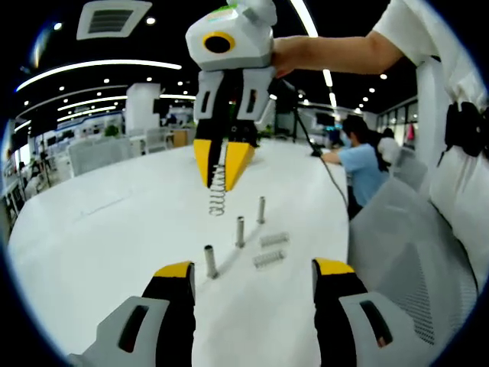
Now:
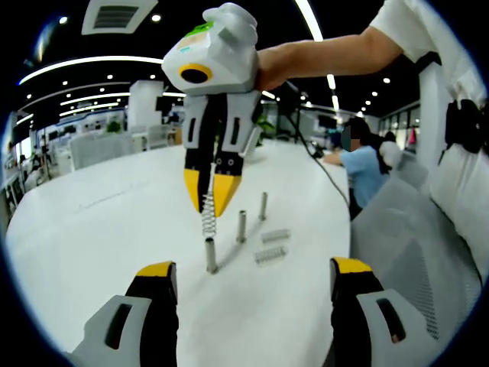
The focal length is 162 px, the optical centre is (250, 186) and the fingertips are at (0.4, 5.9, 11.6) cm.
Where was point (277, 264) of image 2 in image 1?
[276, 267]
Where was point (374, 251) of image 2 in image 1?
[373, 252]
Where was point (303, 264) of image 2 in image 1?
[301, 268]
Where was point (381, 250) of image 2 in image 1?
[380, 251]
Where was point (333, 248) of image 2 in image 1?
[331, 250]
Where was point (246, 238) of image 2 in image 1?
[245, 242]
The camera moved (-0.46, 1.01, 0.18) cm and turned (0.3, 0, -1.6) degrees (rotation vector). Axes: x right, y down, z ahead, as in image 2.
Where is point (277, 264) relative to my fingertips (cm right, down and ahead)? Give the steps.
Match in image 1: (276, 267)
Lens distortion: small
Corrected for the turn = (276, 267) rotated by (-0.3, 0, 1.6) degrees = (274, 269)
Disparity in y = 269 - 264 = 5 px, too small to triangulate
Depth ≈ 22.4 cm
Right of the camera ≈ 4.2 cm
Down from the camera ≈ 11.7 cm
Offset = (right, down, depth) - fingertips = (4.2, 11.7, 22.4) - (0.4, 5.9, 11.6) = (3.8, 5.8, 10.8) cm
Between the fingers? no
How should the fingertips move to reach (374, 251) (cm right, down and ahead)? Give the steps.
Match in image 1: (373, 252)
Lens distortion: too large to triangulate
Depth ≈ 20.9 cm
Right of the camera ≈ 22.3 cm
Down from the camera ≈ 11.6 cm
Offset = (right, down, depth) - fingertips = (22.3, 11.6, 20.9) - (0.4, 5.9, 11.6) = (21.9, 5.7, 9.3) cm
Between the fingers? no
